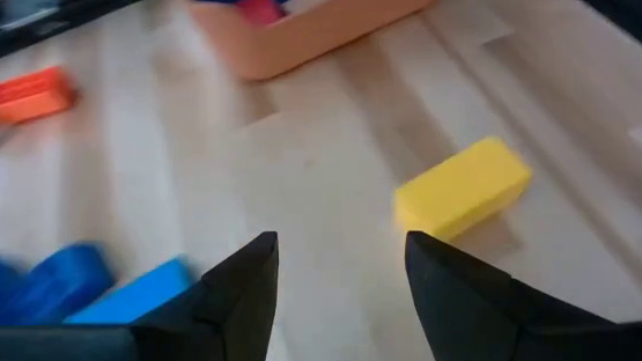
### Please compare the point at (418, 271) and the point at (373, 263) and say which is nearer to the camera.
The point at (418, 271).

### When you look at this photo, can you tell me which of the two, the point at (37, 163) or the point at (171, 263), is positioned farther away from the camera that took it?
The point at (37, 163).

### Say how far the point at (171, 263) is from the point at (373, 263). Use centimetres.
Roughly 11.0 centimeters.

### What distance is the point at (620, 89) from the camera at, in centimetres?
Roughly 23.1 centimeters.

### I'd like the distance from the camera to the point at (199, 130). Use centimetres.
Roughly 26.9 centimeters.

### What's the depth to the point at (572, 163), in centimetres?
Roughly 21.2 centimeters.

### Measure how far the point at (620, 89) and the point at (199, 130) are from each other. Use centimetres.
Roughly 27.1 centimeters.

